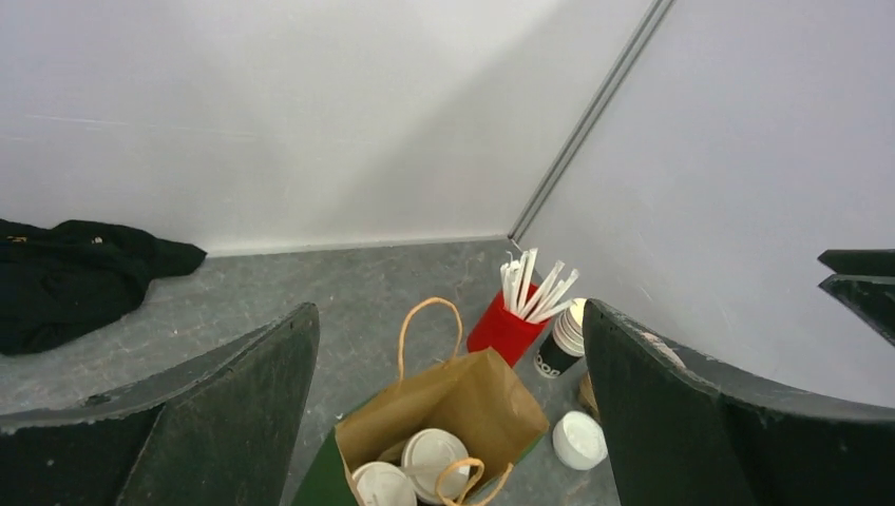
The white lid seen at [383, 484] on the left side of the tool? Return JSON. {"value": true}
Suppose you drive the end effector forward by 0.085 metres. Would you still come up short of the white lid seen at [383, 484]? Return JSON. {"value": false}
